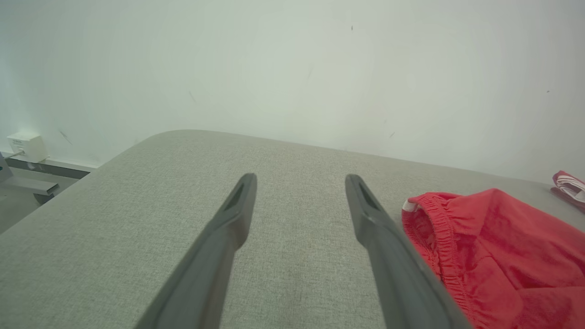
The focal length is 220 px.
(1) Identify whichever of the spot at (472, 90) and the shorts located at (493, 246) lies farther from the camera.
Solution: The spot at (472, 90)
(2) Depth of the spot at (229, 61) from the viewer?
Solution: Around 57.2 cm
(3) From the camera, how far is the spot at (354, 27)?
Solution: Around 52.4 cm
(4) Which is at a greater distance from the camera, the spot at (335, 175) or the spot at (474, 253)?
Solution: The spot at (335, 175)
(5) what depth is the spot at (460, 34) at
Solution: Around 51.8 cm
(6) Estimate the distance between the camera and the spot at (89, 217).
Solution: Around 24.0 cm
